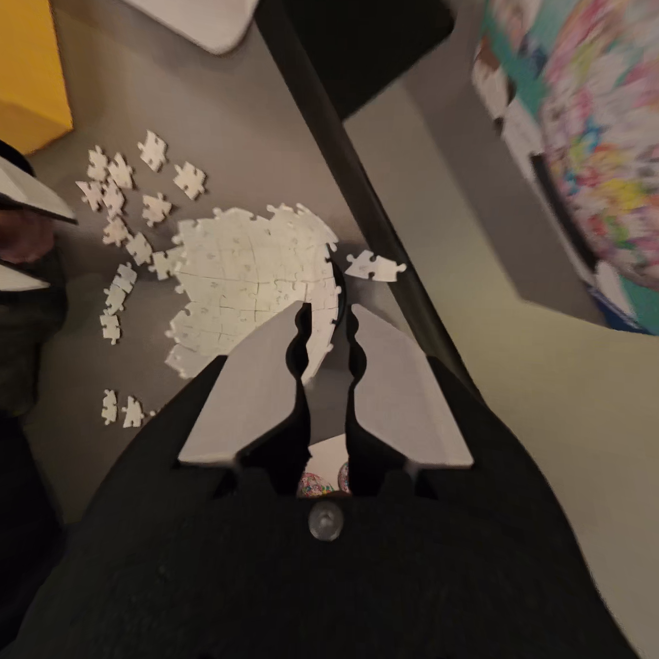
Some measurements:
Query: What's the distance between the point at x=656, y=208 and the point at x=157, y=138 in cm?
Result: It comes to 37.8 centimetres.
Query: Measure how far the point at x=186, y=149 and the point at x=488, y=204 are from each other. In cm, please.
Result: I'd say 28.0 centimetres.
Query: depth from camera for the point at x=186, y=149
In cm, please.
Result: Its depth is about 27.3 centimetres.
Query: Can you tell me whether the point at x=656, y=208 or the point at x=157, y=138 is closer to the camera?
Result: It looks like the point at x=656, y=208 is nearer.
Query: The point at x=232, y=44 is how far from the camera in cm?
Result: 24.1 centimetres, roughly.
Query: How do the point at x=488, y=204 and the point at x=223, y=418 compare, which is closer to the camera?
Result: The point at x=223, y=418 is nearer.
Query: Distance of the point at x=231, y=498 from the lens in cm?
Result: Maybe 5.2 centimetres.
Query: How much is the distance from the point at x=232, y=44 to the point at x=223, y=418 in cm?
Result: My estimate is 32.5 centimetres.
